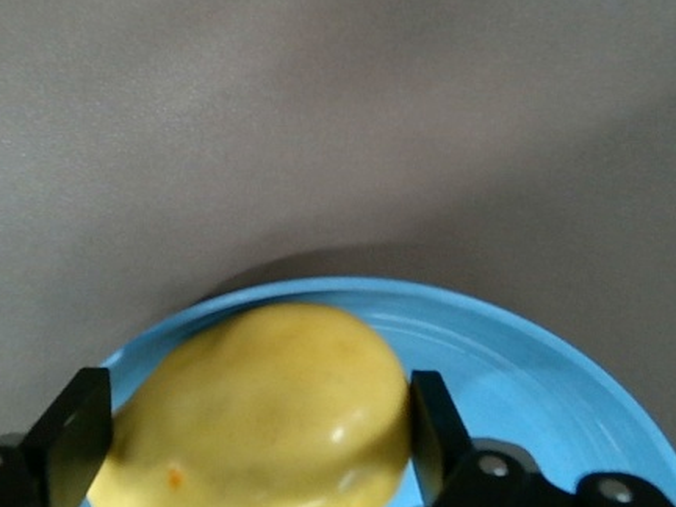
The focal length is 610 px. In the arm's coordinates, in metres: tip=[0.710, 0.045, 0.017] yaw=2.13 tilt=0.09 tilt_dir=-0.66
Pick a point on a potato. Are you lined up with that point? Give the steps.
Potato: pixel (263, 426)
Where the gripper would land: (264, 391)
Error right in the picture ≈ 0.004 m
Error up in the picture ≈ 0.007 m, ignoring height (the point only appears below the landing spot because of the viewpoint)
Picture right, in the arm's axes = (cos(yaw), sin(yaw)) = (cos(2.13), sin(2.13)) = (-0.531, 0.848)
Picture up, in the arm's axes = (-sin(yaw), cos(yaw)) = (-0.848, -0.531)
Move = error right * picture right + error up * picture up = 0.004 * (-0.531, 0.848) + 0.007 * (-0.848, -0.531) = (-0.008, 0.000) m
New position = tip + move = (0.710, 0.045) + (-0.008, 0.000) = (0.702, 0.045) m
Length of the move = sqrt((-0.008)^2 + 0.000^2) = 0.008 m
Lined up (within 0.02 m)? 0.008 < 0.02, so yes
